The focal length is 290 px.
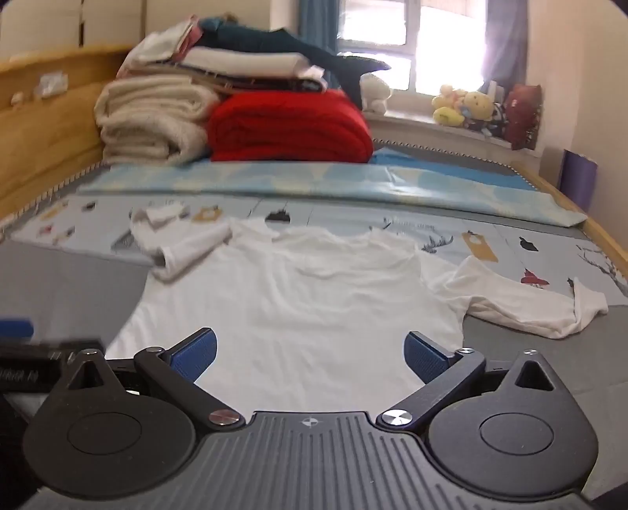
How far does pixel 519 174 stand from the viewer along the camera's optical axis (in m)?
1.150

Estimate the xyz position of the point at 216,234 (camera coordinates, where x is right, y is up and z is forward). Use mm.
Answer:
(-174, 54, 523)

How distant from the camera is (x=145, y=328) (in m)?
0.357

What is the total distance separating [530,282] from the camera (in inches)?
18.49

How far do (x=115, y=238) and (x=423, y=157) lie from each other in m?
1.163

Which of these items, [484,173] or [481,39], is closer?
[484,173]

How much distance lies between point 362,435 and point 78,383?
8.0cm

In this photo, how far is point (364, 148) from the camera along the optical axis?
0.932 metres

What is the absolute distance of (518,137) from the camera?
3.775ft

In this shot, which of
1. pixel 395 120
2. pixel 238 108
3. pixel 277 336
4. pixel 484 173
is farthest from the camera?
pixel 395 120

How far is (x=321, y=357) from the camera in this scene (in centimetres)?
33.8

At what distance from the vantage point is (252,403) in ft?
0.927

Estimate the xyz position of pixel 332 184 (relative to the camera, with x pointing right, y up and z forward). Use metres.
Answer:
(0.060, 0.223, 0.812)

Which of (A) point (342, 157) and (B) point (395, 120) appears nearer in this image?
(A) point (342, 157)

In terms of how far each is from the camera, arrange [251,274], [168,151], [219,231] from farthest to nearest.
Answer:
[168,151] > [219,231] > [251,274]

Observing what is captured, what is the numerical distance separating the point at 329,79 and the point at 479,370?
1.247 m

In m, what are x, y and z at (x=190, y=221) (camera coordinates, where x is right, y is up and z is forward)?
(-0.271, 0.094, 0.620)

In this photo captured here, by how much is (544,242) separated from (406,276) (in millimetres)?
494

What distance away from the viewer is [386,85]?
1.276 metres

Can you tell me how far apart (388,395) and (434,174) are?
84.4cm

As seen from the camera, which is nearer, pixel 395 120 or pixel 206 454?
pixel 206 454

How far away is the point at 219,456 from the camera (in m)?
0.045

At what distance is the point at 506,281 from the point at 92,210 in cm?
106.3
